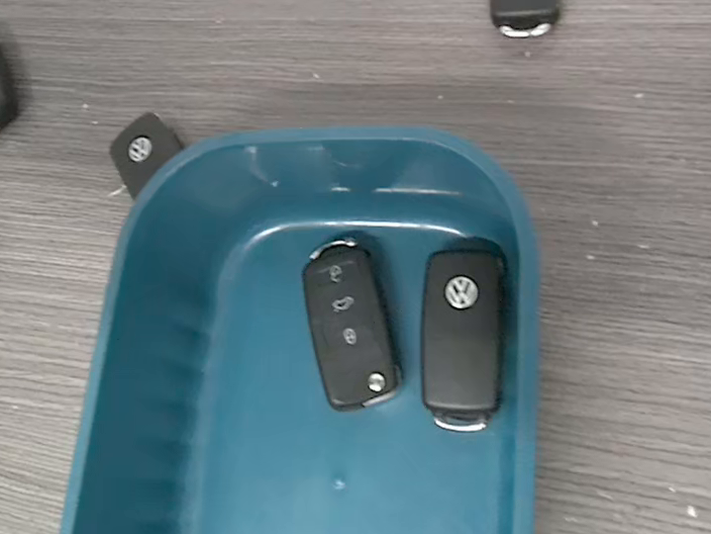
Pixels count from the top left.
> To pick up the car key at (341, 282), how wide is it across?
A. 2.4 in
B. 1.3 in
B.
